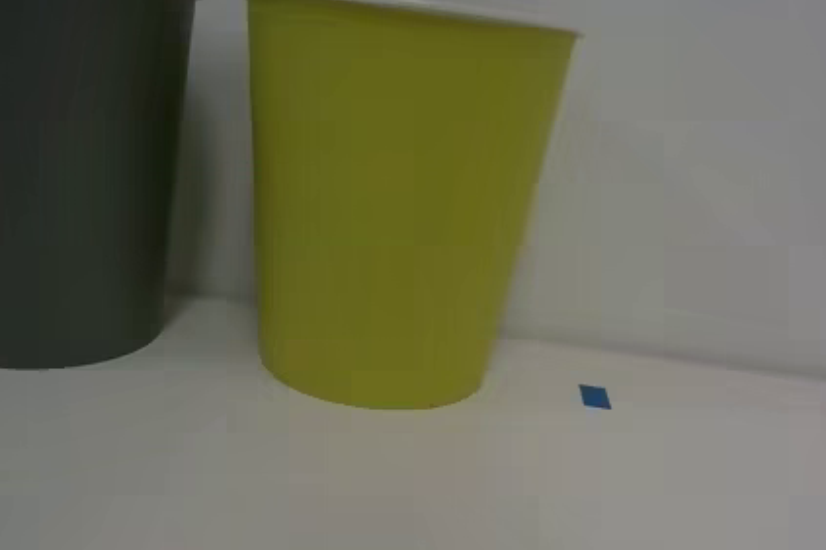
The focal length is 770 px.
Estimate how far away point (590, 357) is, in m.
0.609
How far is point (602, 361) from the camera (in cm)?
60.2
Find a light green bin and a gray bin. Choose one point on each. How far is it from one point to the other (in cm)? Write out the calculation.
Light green bin: pixel (401, 197), depth: about 41.9 cm
Gray bin: pixel (41, 168), depth: about 42.2 cm
Gap across the image: about 20.0 cm
Depth gap = 42.2 - 41.9 = 0.3 cm
Straight-line distance = sqrt(gap across the image^2 + depth gap^2) = sqrt(20.0^2 + 0.3^2) = 20.0 cm
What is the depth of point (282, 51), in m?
0.406
